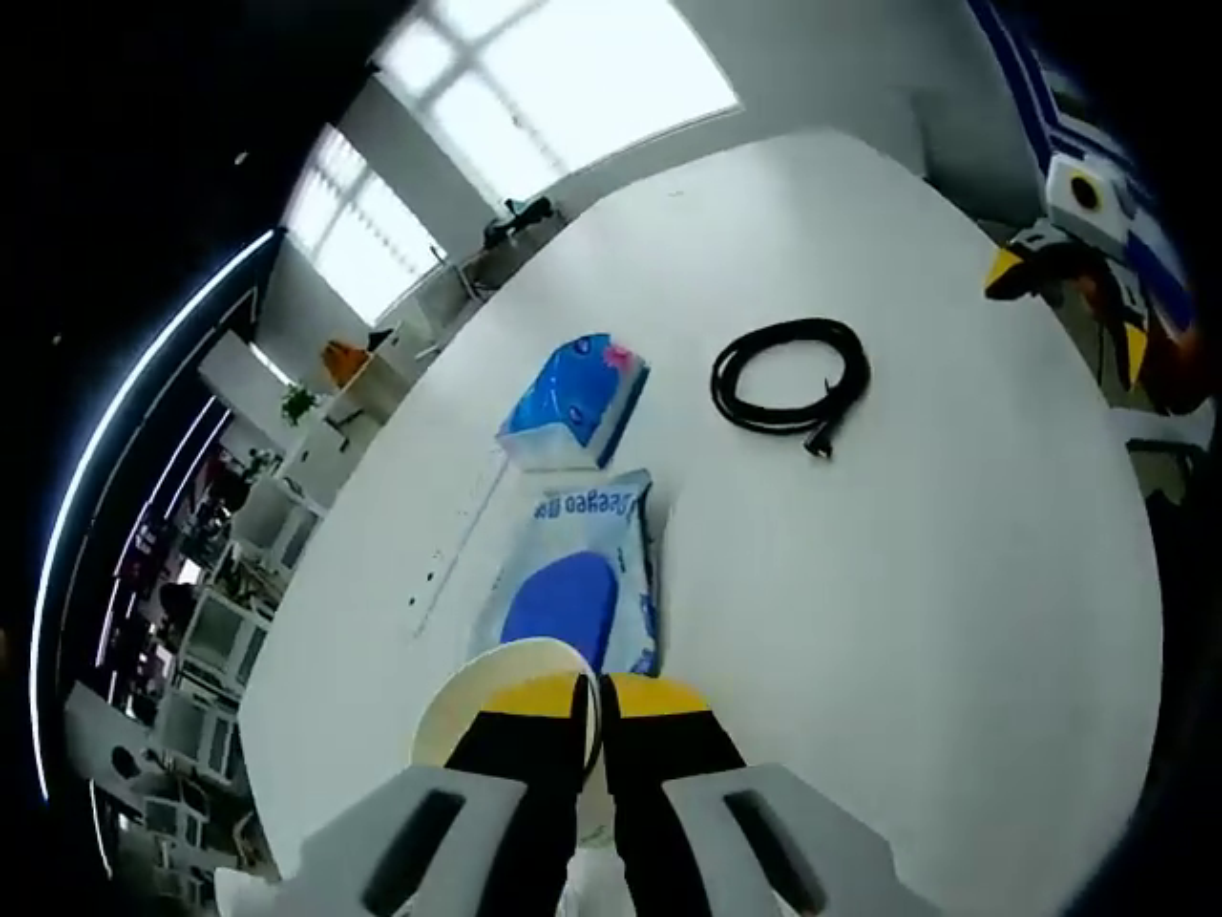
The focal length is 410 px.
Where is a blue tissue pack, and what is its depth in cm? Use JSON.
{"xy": [566, 425], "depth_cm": 32.9}
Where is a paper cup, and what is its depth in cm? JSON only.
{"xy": [510, 663], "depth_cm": 13.1}
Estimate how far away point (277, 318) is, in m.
4.16
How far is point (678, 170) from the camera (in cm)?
126.2
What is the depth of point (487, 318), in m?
1.00
